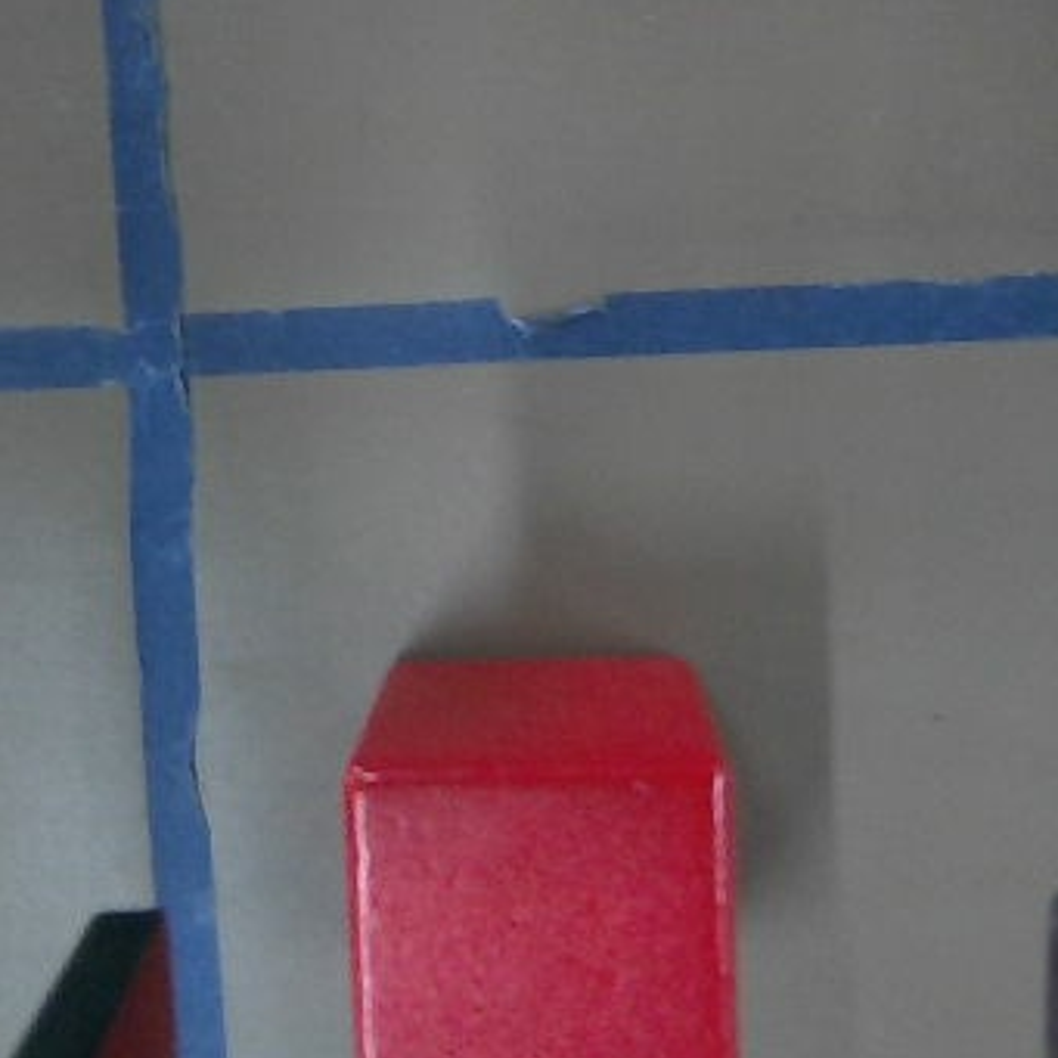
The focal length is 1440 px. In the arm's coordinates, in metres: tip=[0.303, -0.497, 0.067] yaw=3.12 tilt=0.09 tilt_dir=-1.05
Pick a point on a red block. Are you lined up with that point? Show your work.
Red block: pixel (538, 802)
Where the gripper would land: (595, 859)
Offset right in the picture ≈ -0.007 m
Offset up in the picture ≈ 0.008 m
Picture right, in the arm's axes = (cos(yaw), sin(yaw)) = (cos(3.12), sin(3.12)) = (-1.000, 0.022)
Picture up, in the arm's axes = (-sin(yaw), cos(yaw)) = (-0.022, -1.000)
Move = offset right × picture right + offset up × picture up = -0.007 × (-1.000, 0.022) + 0.008 × (-0.022, -1.000) = (0.007, -0.008) m
Target = tip + move = (0.303, -0.497) + (0.007, -0.008) = (0.310, -0.505) m
Distance to move = √(0.007² + (-0.008)²) = 0.011 m
Lined up (within 0.02 m)? 0.011 < 0.02, so yes
